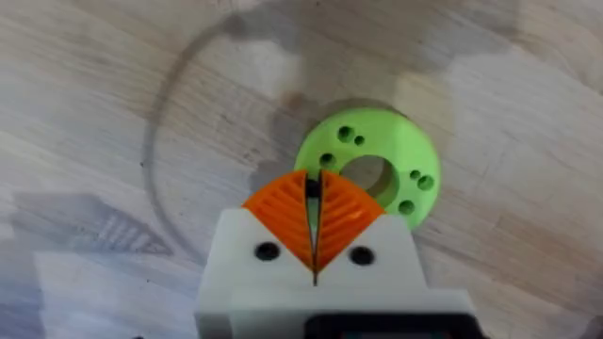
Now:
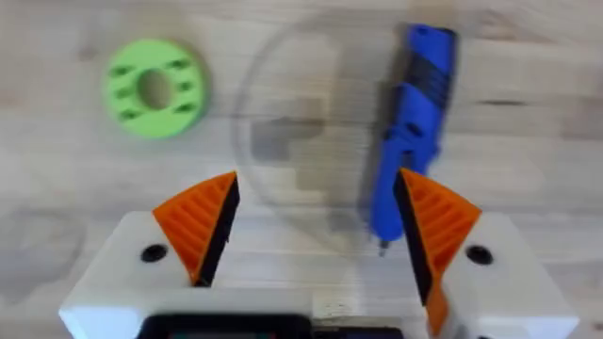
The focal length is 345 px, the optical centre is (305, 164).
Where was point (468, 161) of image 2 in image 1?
out of view
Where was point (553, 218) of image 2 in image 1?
out of view
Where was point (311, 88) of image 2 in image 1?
[554, 255]
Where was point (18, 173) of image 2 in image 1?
[109, 207]
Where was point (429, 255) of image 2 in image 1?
on the gripper
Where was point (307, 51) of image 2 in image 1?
[579, 212]
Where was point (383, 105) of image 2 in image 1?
out of view
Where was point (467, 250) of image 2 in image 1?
on the gripper
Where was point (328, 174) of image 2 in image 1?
out of view
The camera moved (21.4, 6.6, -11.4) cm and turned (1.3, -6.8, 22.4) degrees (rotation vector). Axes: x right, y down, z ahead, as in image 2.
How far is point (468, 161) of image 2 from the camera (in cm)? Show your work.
Same point in image 1: out of view, so can't triangulate
Depth by eye ≈ 36.2 cm
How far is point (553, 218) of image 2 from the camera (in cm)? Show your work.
Same point in image 1: out of view, so can't triangulate
Depth by eye ≈ 38.4 cm
